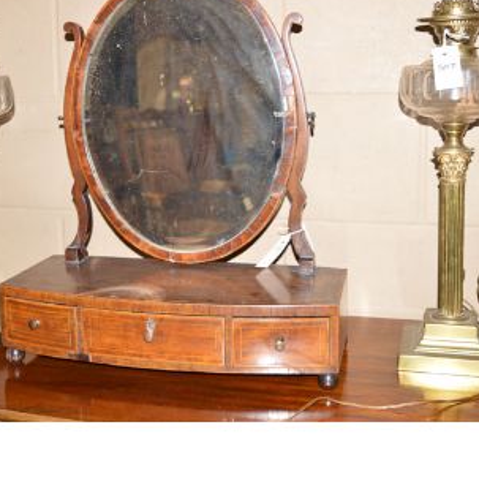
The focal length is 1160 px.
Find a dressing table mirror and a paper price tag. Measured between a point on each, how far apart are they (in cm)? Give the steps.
Dressing table mirror: pixel (182, 192), depth ≈ 163.8 cm
Paper price tag: pixel (448, 67), depth ≈ 146.1 cm
Difference in the image plane ≈ 37.5 cm
Depth difference = 163.8 − 146.1 = 17.7 cm
Straight-line distance = √(difference in the image plane² + depth difference²) = √(37.5² + 17.7²) = 41.5 cm
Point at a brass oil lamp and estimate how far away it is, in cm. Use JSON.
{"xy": [452, 114], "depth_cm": 150.0}
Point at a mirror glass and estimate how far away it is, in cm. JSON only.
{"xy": [184, 114], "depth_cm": 162.5}
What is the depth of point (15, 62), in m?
1.830
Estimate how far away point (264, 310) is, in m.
1.480
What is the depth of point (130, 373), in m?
1.569
